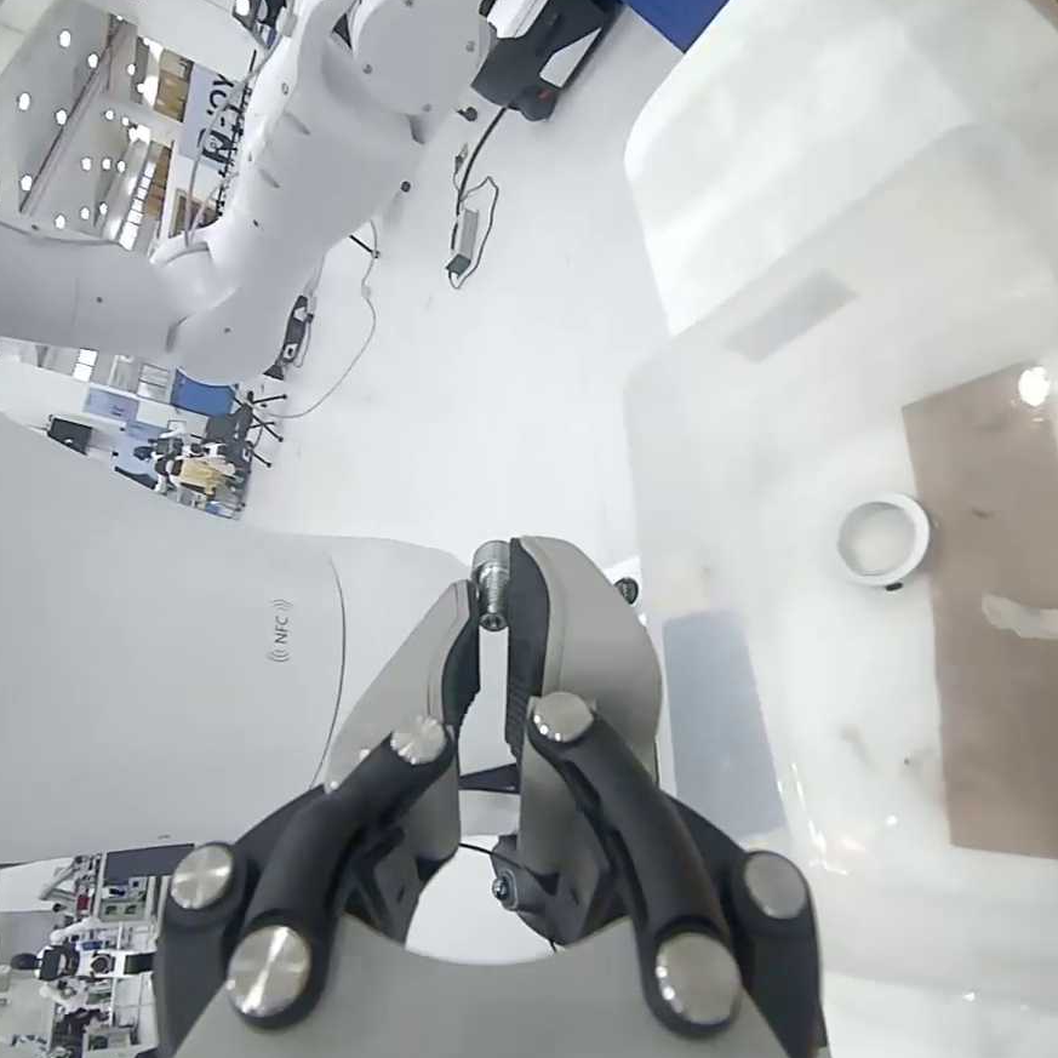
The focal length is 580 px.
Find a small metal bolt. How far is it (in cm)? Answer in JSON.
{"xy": [490, 568], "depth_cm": 12.8}
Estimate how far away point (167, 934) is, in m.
0.066
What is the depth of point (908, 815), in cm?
26.6
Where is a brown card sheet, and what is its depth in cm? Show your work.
Position in the image: (1010, 720)
Endpoints: (985, 376), (1037, 857)
Size in the image = sqrt((1037 - 985)^2 + (857 - 376)^2) = 484 px
True size: about 21.7 cm
Depth = focal length * true size / size in the image = 580 * 21.7 / 484 = 26.0 cm
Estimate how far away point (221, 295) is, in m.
0.481
